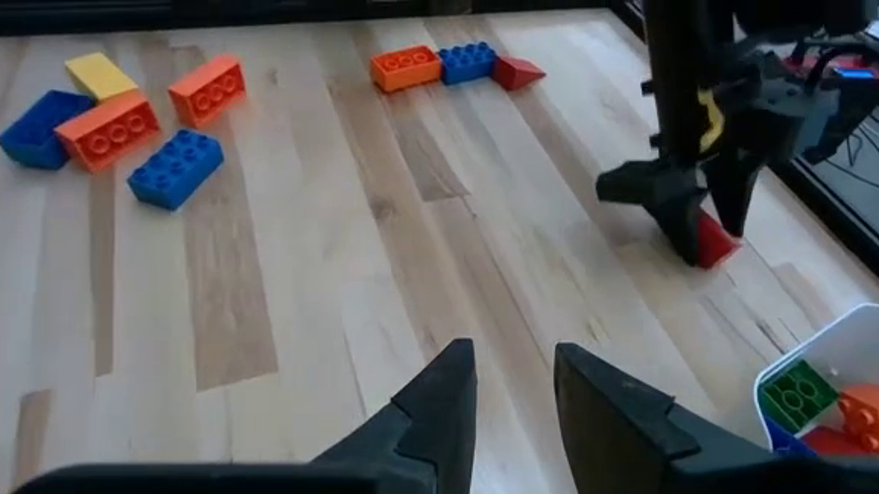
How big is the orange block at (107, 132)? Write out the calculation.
Real size ~ 6.7 cm
Endpoints: (70, 153), (150, 109)
Size in pixels = sqrt((150 - 70)**2 + (153 - 109)**2) = 91 px
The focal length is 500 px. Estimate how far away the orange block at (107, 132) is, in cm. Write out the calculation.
Distance = focal length * real size / size in pixels = 500 * 6.7 / 91 = 36.8 cm
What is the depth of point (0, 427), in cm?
26.3
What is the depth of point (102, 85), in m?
0.389
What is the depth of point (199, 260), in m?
0.341
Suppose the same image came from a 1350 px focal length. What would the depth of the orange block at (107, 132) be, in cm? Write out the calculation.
Distance = focal length * real size / size in pixels = 1350 * 6.7 / 91 = 99.4 cm
